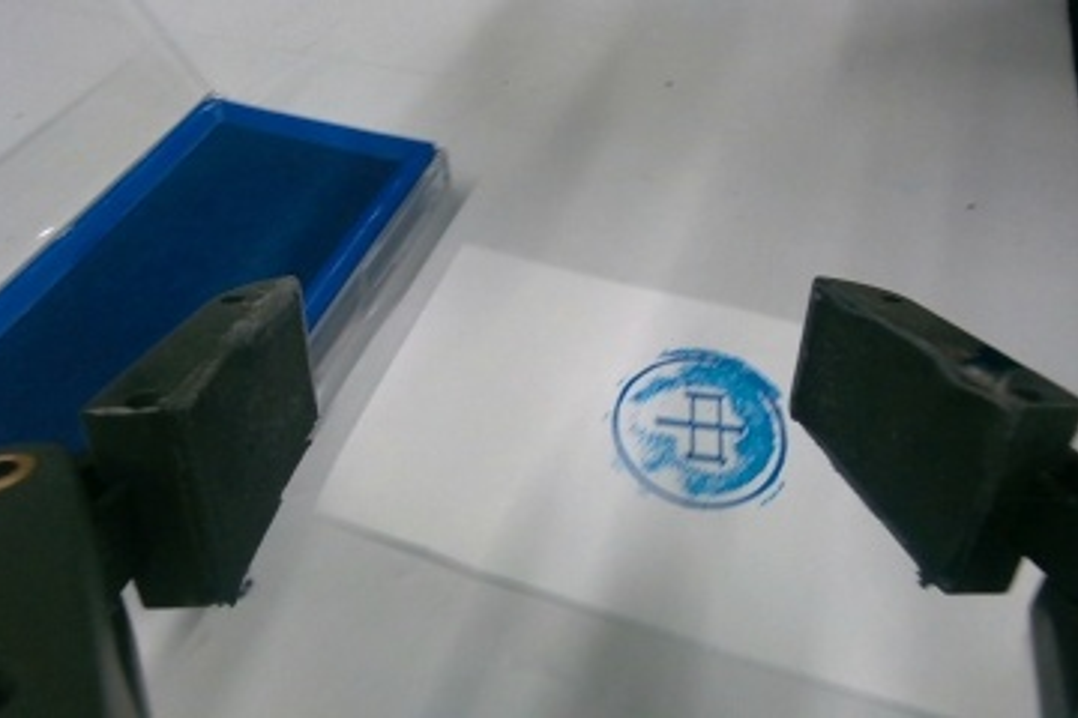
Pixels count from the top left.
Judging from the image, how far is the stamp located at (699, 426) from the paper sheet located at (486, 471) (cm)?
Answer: 5 centimeters
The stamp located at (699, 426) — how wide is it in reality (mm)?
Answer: 40 millimeters
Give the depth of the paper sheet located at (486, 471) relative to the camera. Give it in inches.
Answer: 6 inches
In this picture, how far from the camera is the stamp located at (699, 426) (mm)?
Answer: 153 millimeters
